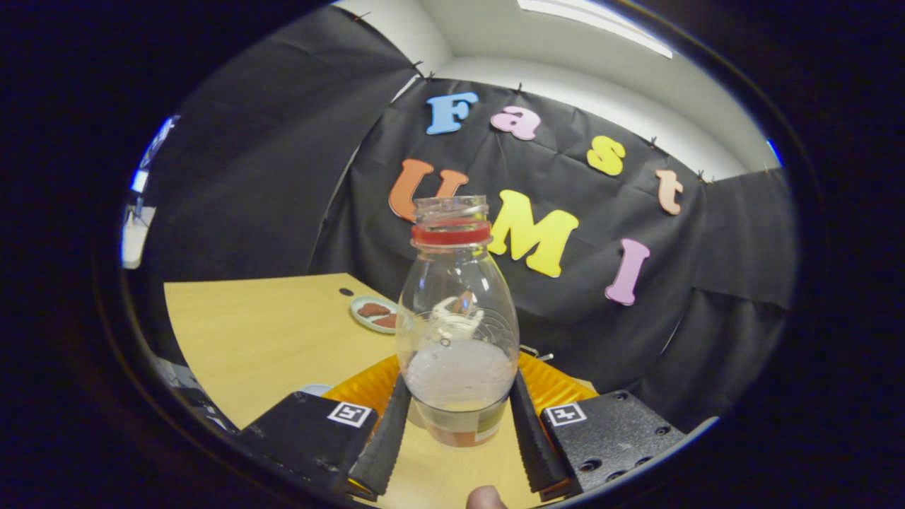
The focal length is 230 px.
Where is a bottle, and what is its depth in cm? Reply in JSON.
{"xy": [457, 324], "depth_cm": 8.9}
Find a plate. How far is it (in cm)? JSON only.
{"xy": [359, 301], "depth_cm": 70.2}
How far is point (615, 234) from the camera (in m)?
0.794
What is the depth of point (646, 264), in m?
0.741
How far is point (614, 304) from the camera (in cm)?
75.9
